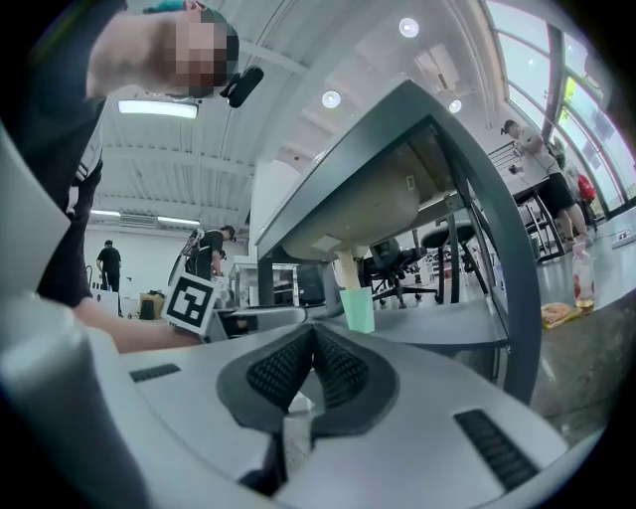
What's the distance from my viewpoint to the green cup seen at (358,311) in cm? Approx. 27.9 centimetres
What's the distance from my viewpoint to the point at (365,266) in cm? Approx. 123.2 centimetres
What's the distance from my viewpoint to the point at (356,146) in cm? Approx. 18.4 centimetres
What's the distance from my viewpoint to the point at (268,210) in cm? Approx. 194.9 centimetres
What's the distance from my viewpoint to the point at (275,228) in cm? Approx. 43.0 centimetres
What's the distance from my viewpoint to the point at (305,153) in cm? Approx. 555.9 centimetres
